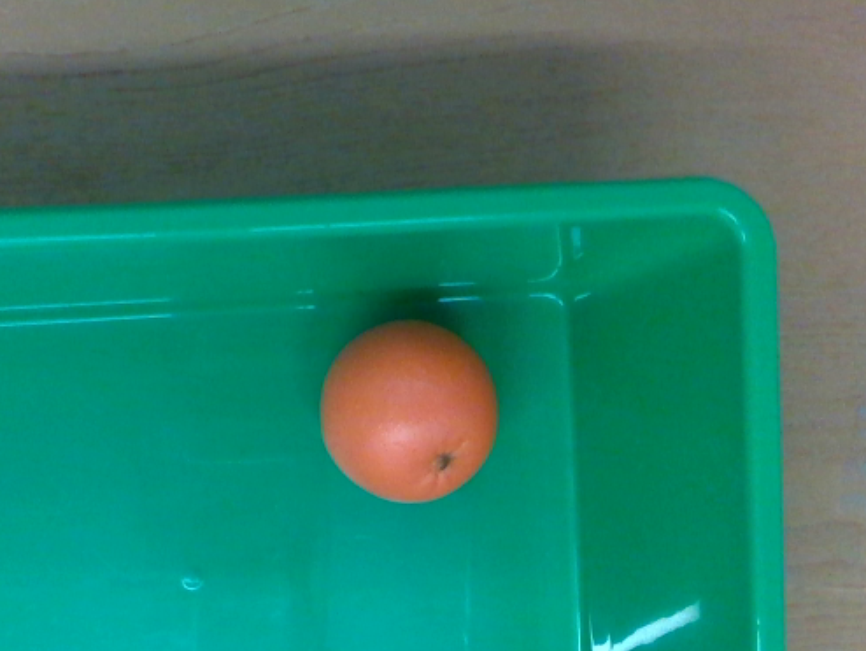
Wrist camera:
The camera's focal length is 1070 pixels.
the orange, width

68 millimeters wide.

Next: the glossy green plastic tray or the orange, which is closer to the camera?

The closer one is the orange.

